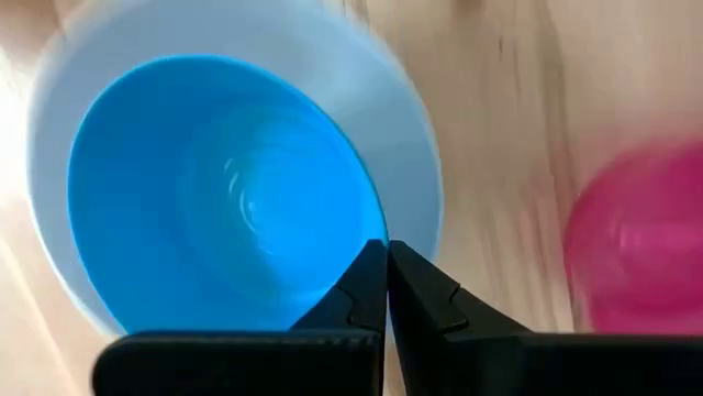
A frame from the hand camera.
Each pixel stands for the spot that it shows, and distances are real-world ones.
| Euclidean distance pixel 162,146 to pixel 194,20 | 0.08m |
| range to pixel 285,252 | 0.16m |
| camera range to pixel 374,295 | 0.07m |
| farther from camera (pixel 162,146 vs pixel 268,278) | Pixel 268,278 |
| pixel 633,229 camera range | 0.18m |
